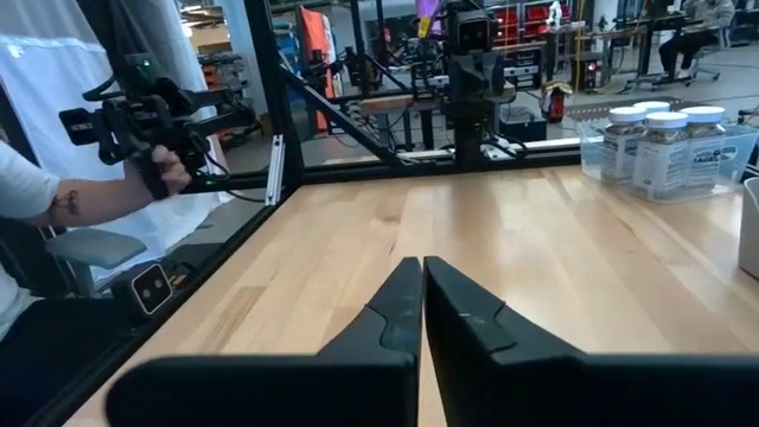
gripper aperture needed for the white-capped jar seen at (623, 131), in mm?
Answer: About 48 mm.
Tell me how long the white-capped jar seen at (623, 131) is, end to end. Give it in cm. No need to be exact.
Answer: Estimated 11 cm.
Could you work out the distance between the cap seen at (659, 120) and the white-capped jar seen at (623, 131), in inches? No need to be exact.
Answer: Roughly 2 in in a straight line.
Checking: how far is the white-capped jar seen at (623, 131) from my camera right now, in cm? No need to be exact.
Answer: The depth is 55 cm.
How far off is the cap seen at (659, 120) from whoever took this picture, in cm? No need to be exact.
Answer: Approximately 49 cm.
